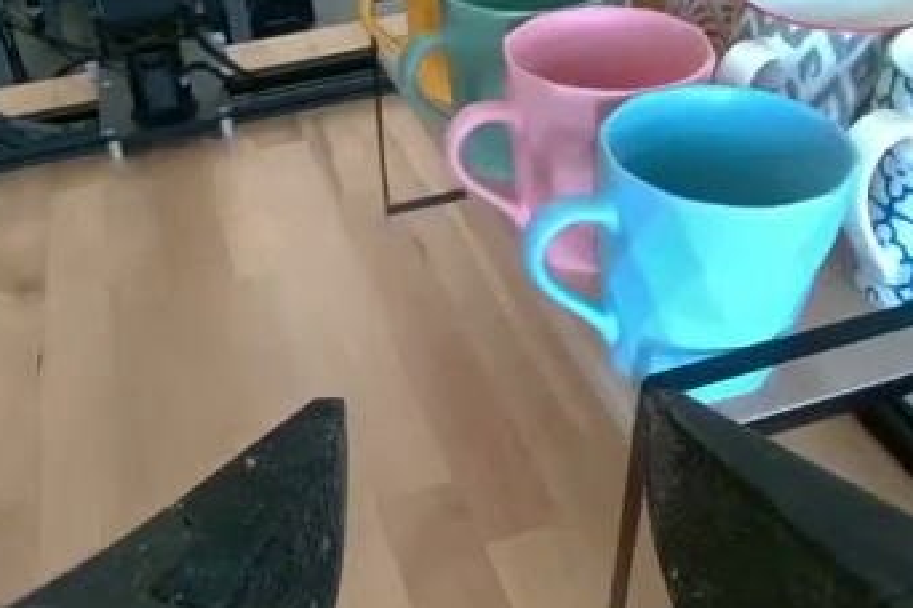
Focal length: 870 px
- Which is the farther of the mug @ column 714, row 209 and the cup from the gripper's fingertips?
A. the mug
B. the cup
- B. the cup
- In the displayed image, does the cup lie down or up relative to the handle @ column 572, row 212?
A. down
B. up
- B. up
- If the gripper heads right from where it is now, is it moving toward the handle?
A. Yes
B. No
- A. Yes
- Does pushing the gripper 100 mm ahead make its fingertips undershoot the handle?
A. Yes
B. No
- A. Yes
